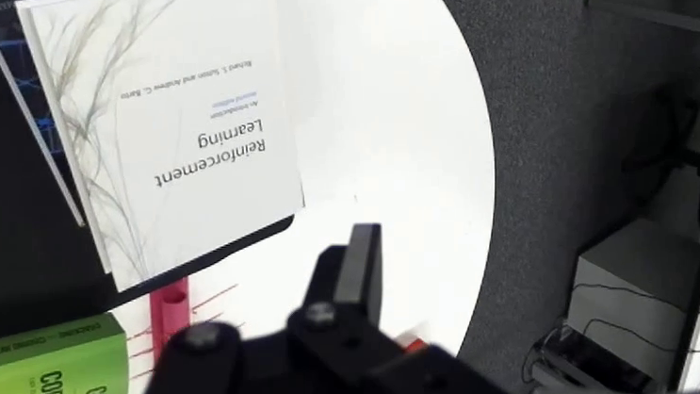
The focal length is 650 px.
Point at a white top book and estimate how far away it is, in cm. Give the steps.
Pixel: (156, 47)
Edge pixels: (65, 146), (284, 105)
Apparent span = sqrt((284 - 65)**2 + (146 - 105)**2) = 223 px
Physical span ~ 17.8 cm
Depth = focal length * physical span / apparent span = 650 * 17.8 / 223 = 51.9 cm
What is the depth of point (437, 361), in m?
0.097
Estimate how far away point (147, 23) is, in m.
0.472
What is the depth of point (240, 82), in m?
0.542
